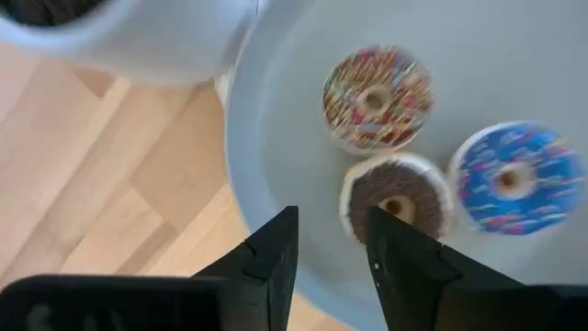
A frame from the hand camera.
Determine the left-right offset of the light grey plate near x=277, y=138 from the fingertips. Left by 21mm.
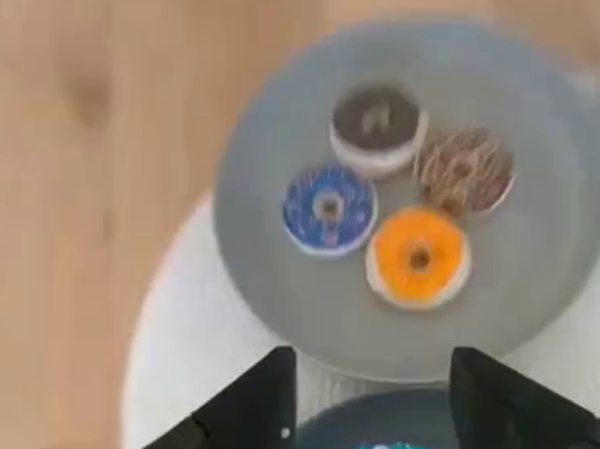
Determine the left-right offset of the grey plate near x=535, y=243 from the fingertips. Right by 95mm.
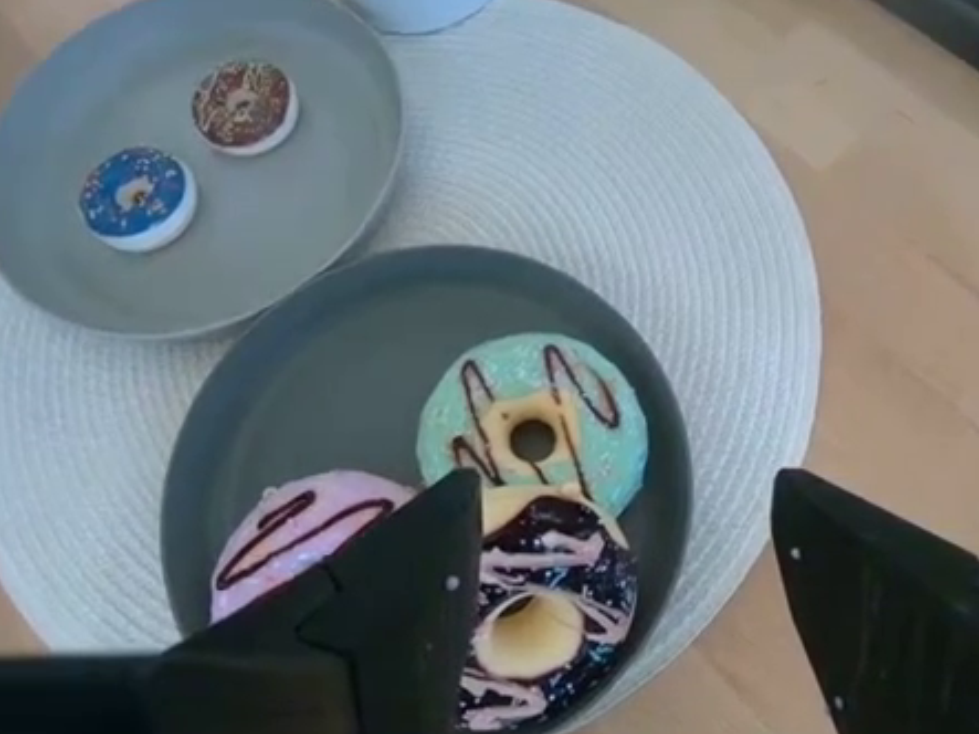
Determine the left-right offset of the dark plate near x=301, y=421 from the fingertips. Left by 122mm.
